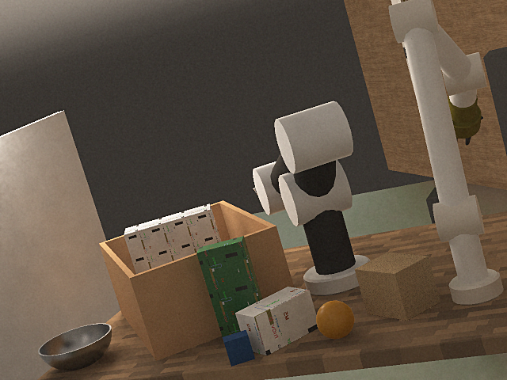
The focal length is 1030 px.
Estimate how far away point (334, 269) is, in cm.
204.9
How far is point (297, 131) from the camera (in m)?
1.873
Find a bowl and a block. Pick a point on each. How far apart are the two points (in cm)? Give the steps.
Bowl: pixel (74, 343), depth ≈ 212.3 cm
Block: pixel (238, 347), depth ≈ 181.0 cm
Gap across the image ≈ 34.5 cm
Depth gap = 212.3 − 181.0 = 31.3 cm
Total distance = √(gap across the image² + depth gap²) = √(34.5² + 31.3²) = 46.6 cm
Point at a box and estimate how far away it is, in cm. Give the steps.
Pixel: (278, 320)
Edge pixels: (248, 335), (312, 303)
Apparent span = √((312 − 248)² + (335 − 303)²) = 72 px
Actual span ≈ 13.1 cm
Depth = focal length × actual span / apparent span = 1030 × 13.1 / 72 = 187.4 cm
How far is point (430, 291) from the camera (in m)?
1.814
